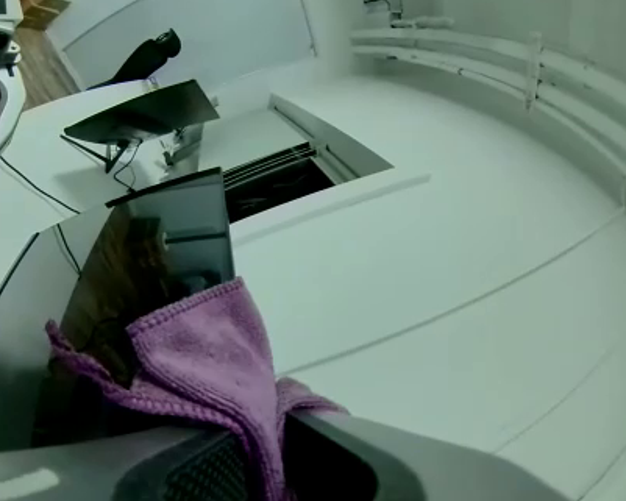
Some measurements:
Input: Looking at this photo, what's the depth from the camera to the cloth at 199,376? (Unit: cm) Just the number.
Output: 7
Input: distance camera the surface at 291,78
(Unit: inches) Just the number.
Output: 94
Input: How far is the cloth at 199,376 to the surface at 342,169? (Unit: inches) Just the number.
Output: 54
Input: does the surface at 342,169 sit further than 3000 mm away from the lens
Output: no
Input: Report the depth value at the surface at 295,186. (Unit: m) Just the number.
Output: 1.66
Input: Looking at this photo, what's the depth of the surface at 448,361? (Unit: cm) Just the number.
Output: 44
